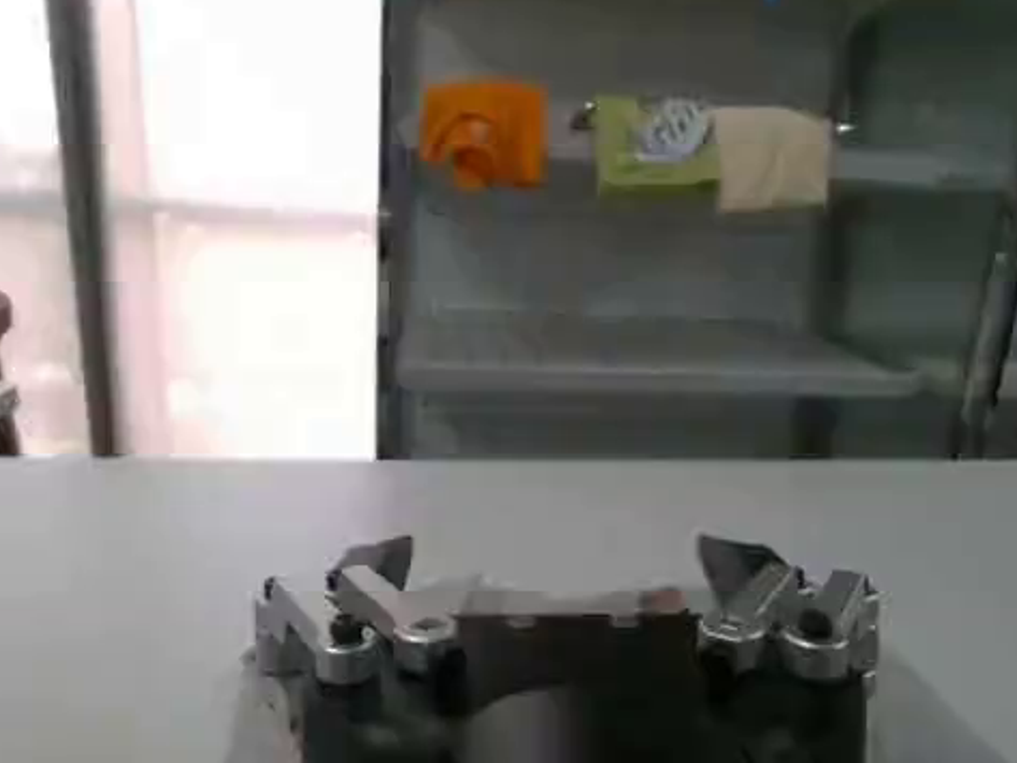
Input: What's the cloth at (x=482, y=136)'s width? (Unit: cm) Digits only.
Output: 18.0
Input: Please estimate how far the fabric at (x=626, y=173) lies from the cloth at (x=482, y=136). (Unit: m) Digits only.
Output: 0.224
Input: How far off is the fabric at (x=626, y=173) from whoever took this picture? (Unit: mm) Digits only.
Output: 1073
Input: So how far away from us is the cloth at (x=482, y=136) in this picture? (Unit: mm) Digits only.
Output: 1025
